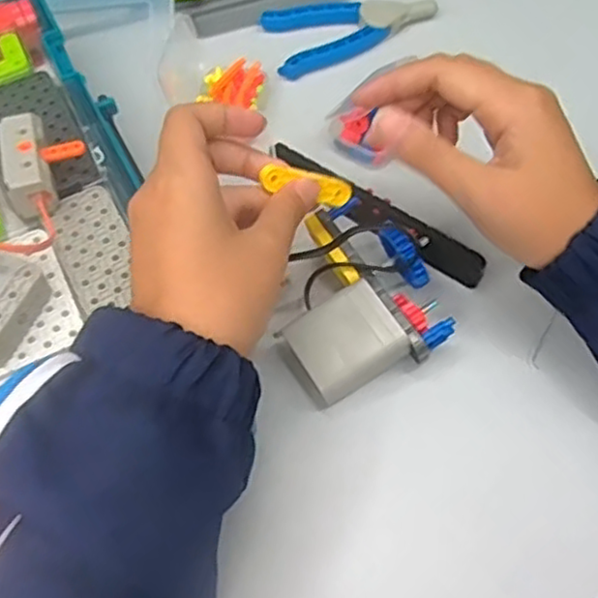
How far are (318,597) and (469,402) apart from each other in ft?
0.399

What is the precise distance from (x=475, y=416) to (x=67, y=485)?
208mm

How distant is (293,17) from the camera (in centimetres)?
51.8

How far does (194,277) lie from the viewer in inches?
10.52

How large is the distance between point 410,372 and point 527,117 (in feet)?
0.454

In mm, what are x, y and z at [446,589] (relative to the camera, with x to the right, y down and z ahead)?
(67, 132, 317)

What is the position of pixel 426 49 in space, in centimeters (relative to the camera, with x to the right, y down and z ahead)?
(9.7, -18.9, 52.4)

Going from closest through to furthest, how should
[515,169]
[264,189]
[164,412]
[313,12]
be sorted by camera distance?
[164,412] < [515,169] < [264,189] < [313,12]

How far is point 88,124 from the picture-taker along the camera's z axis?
0.409 meters

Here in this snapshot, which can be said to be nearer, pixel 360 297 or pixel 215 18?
pixel 360 297

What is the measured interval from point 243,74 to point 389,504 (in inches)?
11.91

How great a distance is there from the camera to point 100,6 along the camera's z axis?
518mm

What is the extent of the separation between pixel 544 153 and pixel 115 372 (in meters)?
0.200

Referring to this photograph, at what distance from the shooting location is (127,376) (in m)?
0.251

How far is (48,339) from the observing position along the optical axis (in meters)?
0.328

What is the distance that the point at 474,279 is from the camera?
0.380 metres

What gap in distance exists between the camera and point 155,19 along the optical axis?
0.508 m

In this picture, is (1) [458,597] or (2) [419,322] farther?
(2) [419,322]

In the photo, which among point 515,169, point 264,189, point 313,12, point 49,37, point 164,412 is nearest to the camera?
point 164,412

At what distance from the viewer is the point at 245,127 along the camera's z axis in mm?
323

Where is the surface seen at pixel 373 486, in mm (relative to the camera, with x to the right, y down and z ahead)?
(36, 91, 338)

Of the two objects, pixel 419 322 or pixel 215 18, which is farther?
pixel 215 18

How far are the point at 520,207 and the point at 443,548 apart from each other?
0.529 ft
